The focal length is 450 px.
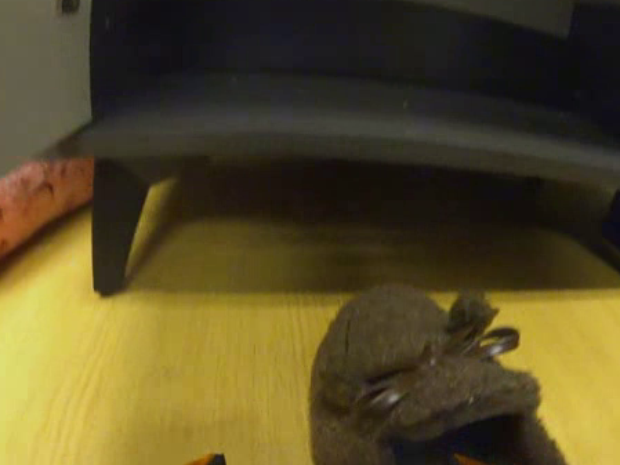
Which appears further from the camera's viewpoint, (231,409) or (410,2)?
(410,2)

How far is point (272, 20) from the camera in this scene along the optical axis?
39.9 cm

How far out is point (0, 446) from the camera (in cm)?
15.1

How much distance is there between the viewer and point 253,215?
361 mm

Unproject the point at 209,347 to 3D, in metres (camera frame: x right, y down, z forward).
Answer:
(-0.056, 0.069, 0.228)

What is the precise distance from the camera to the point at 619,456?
16.2 cm

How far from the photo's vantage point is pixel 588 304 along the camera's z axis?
11.09 inches

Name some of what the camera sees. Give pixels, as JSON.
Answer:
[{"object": "brown fuzzy shoe", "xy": [408, 402]}, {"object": "shoe cabinet", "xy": [392, 126]}]

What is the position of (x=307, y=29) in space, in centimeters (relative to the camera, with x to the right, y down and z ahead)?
(-0.6, -23.6, 40.8)

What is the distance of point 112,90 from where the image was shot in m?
0.246

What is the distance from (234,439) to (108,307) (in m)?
0.129

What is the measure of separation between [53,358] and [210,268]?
124 mm

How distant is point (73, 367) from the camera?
20.4 centimetres

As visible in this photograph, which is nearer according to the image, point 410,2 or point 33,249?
point 33,249

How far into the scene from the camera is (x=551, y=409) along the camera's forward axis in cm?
19.5

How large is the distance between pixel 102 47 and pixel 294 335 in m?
0.217

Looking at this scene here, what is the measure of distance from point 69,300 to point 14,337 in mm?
47

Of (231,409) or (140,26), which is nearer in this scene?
(231,409)
